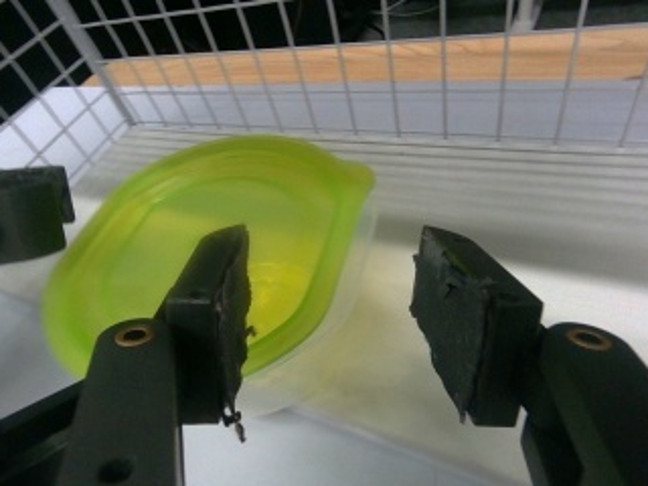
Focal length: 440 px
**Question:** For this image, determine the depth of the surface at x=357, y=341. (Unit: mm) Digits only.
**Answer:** 174

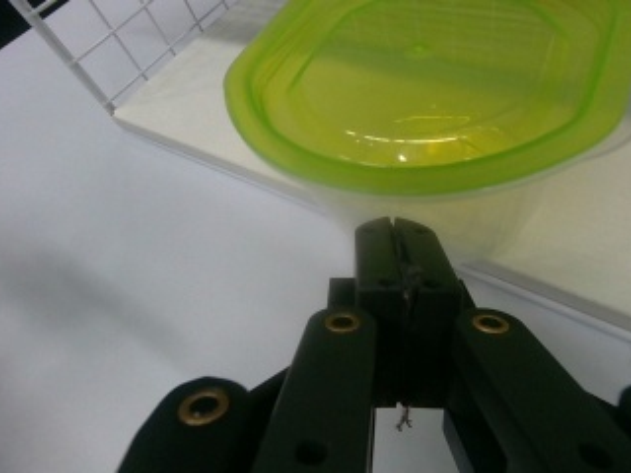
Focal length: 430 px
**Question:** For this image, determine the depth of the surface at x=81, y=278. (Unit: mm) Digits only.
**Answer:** 206

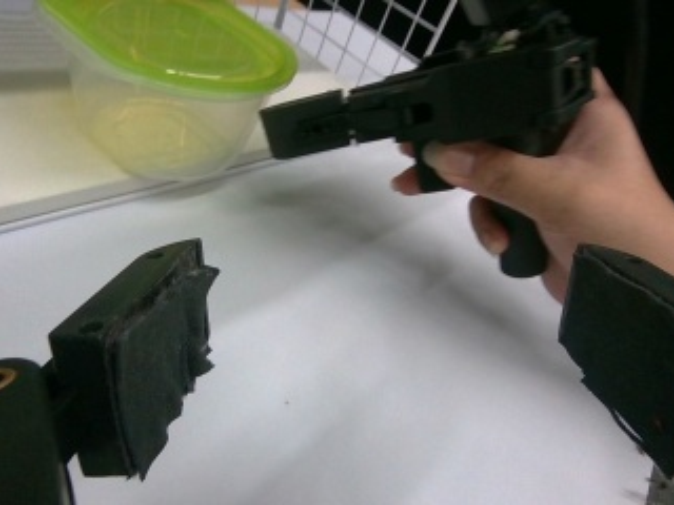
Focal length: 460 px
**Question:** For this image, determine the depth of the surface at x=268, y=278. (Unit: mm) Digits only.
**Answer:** 226

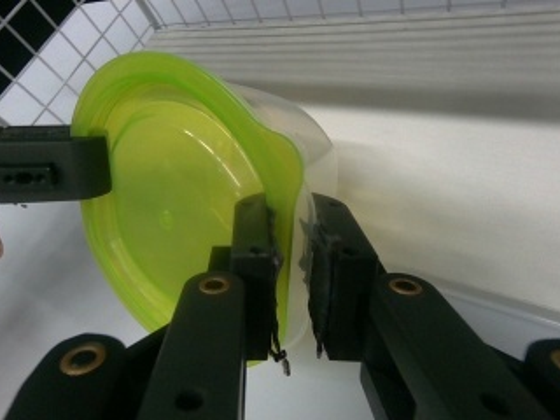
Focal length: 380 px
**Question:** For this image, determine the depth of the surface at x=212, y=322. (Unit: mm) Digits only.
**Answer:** 60

